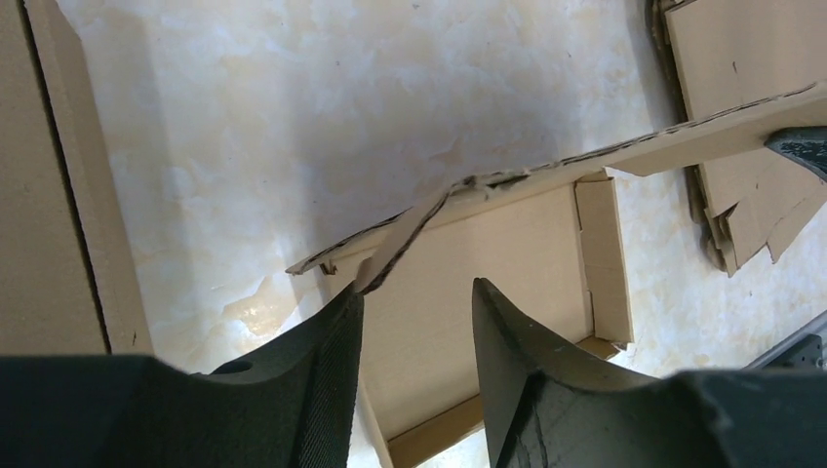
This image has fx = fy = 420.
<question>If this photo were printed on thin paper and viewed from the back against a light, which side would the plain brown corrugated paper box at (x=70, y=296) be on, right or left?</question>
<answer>right</answer>
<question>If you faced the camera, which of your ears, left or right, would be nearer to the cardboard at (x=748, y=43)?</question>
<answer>left</answer>
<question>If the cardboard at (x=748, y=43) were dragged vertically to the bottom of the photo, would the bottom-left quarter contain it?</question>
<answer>no</answer>
